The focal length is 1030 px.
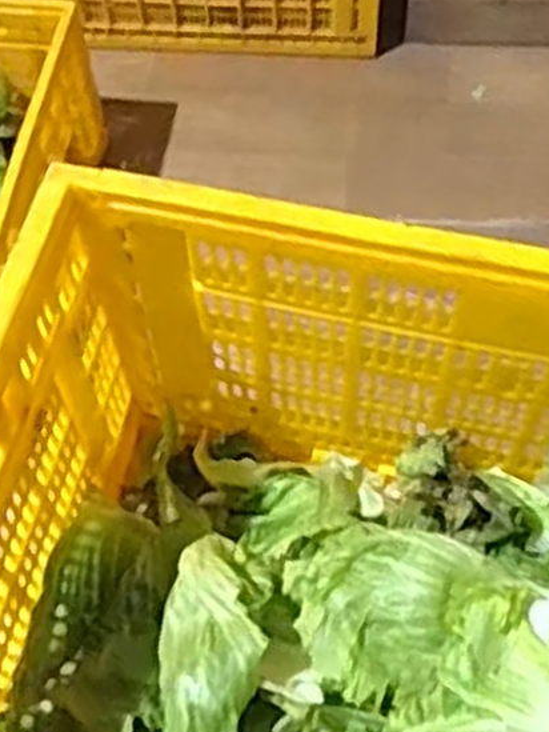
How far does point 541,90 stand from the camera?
1.67 metres

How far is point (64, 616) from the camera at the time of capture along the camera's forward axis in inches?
24.15

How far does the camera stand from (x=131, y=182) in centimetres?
54.5

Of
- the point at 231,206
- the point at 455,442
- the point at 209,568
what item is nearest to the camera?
the point at 231,206

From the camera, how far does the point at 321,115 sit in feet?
5.58

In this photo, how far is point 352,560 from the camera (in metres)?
0.61

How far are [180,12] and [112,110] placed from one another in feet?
0.67

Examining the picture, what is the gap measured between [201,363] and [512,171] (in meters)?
1.05

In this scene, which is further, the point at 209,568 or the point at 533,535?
the point at 533,535

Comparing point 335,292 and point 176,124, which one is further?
point 176,124

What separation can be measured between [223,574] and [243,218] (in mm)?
201

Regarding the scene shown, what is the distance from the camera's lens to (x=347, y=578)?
61.2 centimetres

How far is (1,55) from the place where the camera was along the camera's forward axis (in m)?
1.55

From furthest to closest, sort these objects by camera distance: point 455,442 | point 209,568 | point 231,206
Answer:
1. point 455,442
2. point 209,568
3. point 231,206

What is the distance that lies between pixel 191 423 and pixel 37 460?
0.625ft

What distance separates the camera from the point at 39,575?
0.61 m

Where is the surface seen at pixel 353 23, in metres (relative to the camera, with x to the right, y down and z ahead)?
(0.132, -0.573, 1.703)

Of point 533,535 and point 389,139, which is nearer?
point 533,535

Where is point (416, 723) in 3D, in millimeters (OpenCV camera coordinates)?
(82, 207, 606)

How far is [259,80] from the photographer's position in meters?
1.76

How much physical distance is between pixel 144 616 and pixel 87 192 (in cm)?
25.1

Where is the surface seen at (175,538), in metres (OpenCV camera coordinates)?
(-0.061, 0.105, 0.640)

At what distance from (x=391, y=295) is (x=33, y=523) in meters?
0.24
